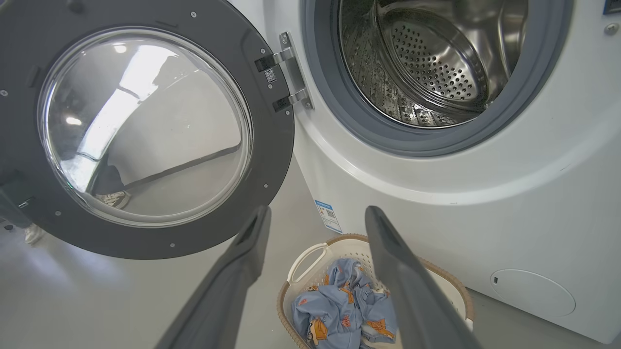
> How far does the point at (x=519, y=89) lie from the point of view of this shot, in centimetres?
It's about 23 centimetres away.
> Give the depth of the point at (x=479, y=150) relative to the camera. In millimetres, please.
290 millimetres, roughly.
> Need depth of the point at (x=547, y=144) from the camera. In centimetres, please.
Around 23 centimetres.
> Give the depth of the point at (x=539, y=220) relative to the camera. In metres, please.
Depth: 0.27 metres.
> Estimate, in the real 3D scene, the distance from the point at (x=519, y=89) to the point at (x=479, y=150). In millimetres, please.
They're about 84 millimetres apart.
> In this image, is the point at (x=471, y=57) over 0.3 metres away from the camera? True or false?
True
